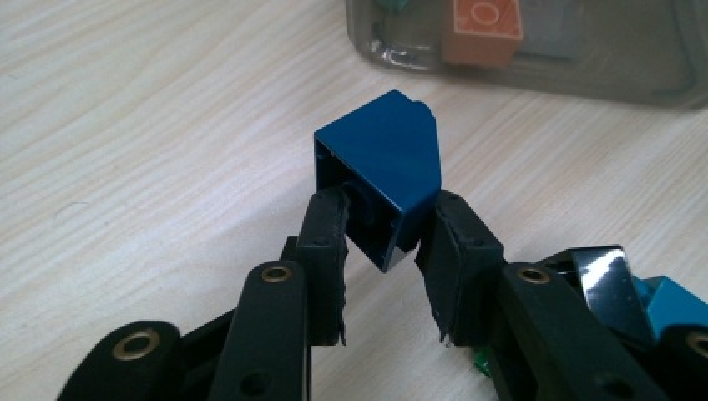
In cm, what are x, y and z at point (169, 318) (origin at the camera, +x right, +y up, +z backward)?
(-7.3, -4.7, -14.4)

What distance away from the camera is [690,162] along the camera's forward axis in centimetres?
17.5

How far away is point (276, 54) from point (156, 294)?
0.432 ft

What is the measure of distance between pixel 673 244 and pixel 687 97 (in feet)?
0.268

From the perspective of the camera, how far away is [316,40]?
19.8 centimetres

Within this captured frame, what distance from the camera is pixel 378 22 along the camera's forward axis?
0.647ft

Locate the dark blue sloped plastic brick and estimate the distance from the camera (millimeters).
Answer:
[379,172], 93 millimeters

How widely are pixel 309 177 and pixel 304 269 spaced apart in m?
0.094

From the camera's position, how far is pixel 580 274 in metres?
0.122

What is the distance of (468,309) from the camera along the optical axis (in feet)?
0.256

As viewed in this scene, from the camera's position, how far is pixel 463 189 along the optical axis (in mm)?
167

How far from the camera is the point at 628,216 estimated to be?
16.4 centimetres

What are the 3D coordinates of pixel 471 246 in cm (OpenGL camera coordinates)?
(2.5, -1.0, -7.6)

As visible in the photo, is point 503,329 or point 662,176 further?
point 662,176

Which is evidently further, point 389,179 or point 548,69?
point 548,69

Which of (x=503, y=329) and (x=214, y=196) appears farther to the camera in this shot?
(x=214, y=196)

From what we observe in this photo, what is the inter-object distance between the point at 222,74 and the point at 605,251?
18.7 centimetres

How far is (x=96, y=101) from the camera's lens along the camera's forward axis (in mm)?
180
